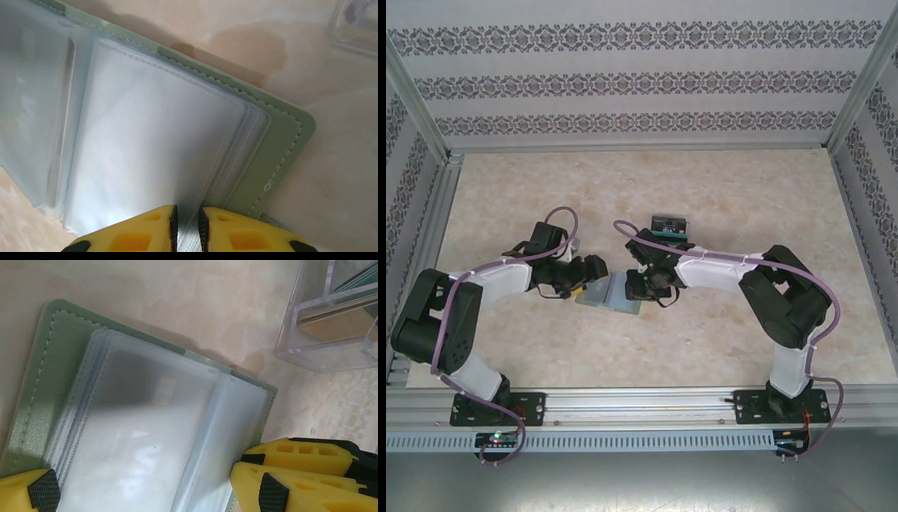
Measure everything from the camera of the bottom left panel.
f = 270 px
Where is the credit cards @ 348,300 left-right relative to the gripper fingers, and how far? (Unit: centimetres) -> 11.0cm to the right, more or less.
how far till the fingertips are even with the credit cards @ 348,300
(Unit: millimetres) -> 94mm more.
